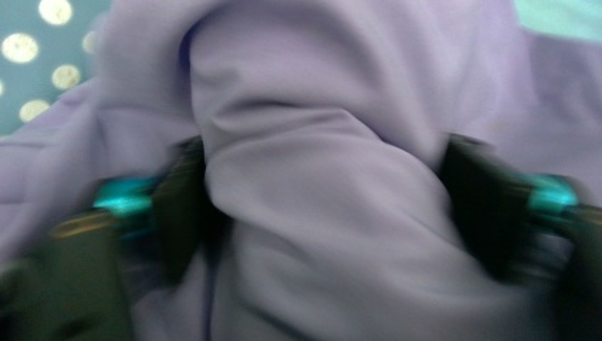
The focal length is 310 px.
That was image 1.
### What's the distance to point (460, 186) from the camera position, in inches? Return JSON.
{"estimate_in": 3.5}

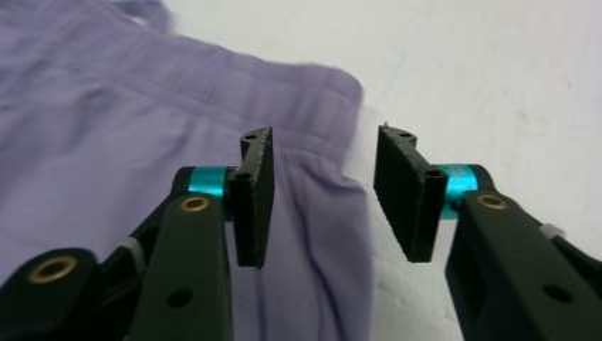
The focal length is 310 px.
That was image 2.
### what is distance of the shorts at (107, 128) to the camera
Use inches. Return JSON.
{"estimate_in": 5.7}

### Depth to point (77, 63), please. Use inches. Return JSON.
{"estimate_in": 6.5}

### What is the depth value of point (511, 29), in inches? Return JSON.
{"estimate_in": 6.6}

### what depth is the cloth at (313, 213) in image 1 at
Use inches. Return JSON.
{"estimate_in": 2.9}

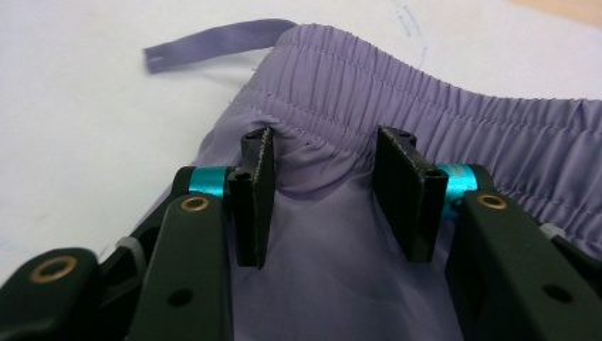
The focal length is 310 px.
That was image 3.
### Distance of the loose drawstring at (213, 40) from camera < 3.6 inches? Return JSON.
{"estimate": false}

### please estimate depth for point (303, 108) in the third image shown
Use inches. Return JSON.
{"estimate_in": 4.1}

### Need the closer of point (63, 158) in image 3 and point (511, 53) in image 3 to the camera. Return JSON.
{"estimate": "point (63, 158) in image 3"}

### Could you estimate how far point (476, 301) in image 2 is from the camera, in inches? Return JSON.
{"estimate_in": 2.6}

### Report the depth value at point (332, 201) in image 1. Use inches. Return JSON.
{"estimate_in": 2.9}

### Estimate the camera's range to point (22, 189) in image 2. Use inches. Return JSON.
{"estimate_in": 5.1}

